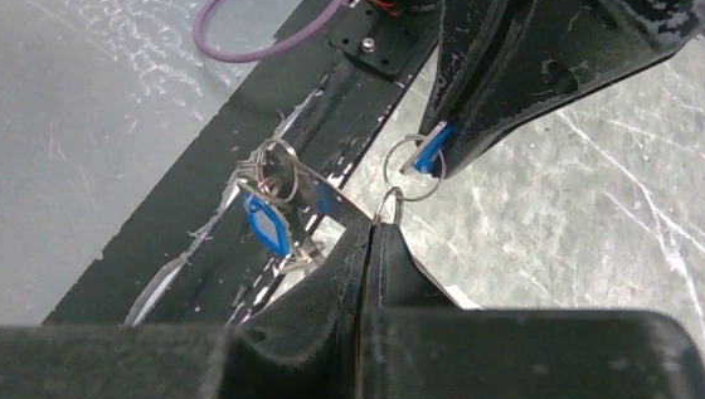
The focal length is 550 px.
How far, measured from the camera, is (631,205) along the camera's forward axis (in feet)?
1.432

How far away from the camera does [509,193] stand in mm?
438

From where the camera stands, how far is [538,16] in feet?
0.293

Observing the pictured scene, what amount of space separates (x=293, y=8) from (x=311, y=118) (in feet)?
0.390

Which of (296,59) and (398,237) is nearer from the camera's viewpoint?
(398,237)

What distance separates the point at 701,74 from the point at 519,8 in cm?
50.2

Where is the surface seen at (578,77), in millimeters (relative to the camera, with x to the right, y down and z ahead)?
(41, -22, 94)

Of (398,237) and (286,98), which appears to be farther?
(286,98)

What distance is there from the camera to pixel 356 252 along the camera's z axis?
12.0 centimetres

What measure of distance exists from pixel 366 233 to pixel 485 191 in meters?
0.320

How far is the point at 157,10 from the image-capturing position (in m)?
0.491

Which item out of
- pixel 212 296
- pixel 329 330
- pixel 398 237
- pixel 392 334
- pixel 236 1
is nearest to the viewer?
pixel 392 334

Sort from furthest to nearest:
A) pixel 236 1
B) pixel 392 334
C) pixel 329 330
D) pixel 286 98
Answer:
pixel 236 1
pixel 286 98
pixel 329 330
pixel 392 334

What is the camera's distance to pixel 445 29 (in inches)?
4.91

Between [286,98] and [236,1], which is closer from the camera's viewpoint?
[286,98]

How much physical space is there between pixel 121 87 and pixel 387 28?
0.758 ft

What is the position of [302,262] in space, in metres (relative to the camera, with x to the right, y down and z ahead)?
(-0.035, 0.045, 0.405)

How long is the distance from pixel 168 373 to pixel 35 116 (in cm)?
48.3

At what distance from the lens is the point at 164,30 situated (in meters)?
0.483

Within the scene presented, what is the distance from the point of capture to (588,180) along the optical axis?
17.49 inches

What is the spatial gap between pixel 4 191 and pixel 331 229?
24.2cm

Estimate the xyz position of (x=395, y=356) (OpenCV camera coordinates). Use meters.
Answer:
(0.003, 0.009, 0.033)

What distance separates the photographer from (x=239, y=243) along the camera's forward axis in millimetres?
413
